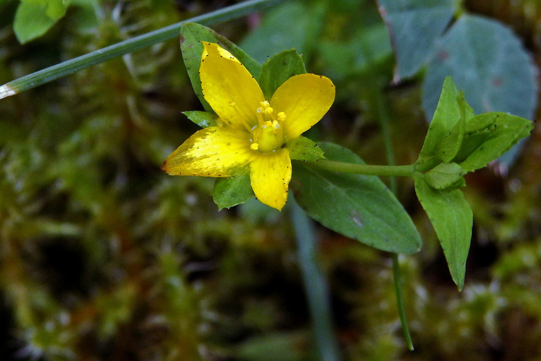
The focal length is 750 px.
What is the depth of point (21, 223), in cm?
7.7
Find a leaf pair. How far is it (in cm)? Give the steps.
Position in the image: (455, 160)
Opposite edges: (453, 280), (462, 93)
Apparent span = √((462 - 453)² + (280 - 93)²) = 187 px
True span ≈ 1.3 cm
Distance from the camera = focal length × true span / apparent span = 750 × 1.3 / 187 = 5.2 cm
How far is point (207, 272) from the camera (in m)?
0.084
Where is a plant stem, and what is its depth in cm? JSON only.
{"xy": [364, 168], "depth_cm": 5.3}
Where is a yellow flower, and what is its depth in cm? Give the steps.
Position in the image: (251, 125)
Opposite edges: (171, 175), (317, 75)
Apparent span = √((317 - 171)² + (175 - 75)²) = 177 px
True span ≈ 1.3 cm
Distance from the camera = focal length × true span / apparent span = 750 × 1.3 / 177 = 5.5 cm
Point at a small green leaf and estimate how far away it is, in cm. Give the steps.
Position in the image: (354, 204)
Opposite edges: (293, 164), (419, 247)
Apparent span = √((419 - 293)² + (247 - 164)²) = 151 px
True span ≈ 1.1 cm
Distance from the camera = focal length × true span / apparent span = 750 × 1.1 / 151 = 5.5 cm
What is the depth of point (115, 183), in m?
0.083
